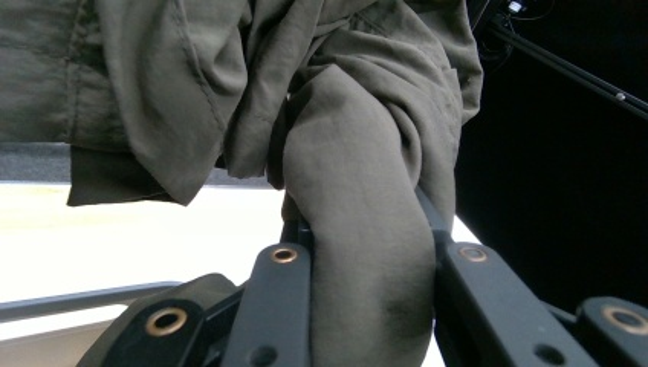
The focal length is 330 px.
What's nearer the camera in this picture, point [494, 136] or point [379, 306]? point [379, 306]
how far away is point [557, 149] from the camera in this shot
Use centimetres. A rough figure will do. 125
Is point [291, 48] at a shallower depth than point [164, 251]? yep
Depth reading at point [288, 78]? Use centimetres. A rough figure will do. 14
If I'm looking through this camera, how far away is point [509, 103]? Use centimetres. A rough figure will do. 137
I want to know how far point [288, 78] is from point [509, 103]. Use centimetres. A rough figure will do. 150
